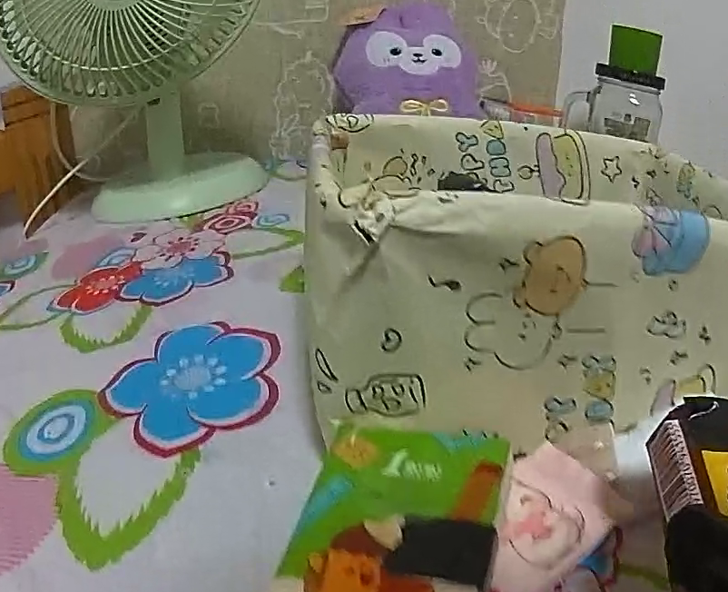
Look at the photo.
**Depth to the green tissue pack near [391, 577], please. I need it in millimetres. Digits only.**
115

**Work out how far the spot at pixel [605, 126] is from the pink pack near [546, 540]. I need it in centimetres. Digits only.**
48.1

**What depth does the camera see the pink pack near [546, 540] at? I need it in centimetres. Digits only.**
14.3

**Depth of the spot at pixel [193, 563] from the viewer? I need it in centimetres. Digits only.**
15.3

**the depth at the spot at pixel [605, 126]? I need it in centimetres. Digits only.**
51.1

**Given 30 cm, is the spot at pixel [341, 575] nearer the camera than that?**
yes

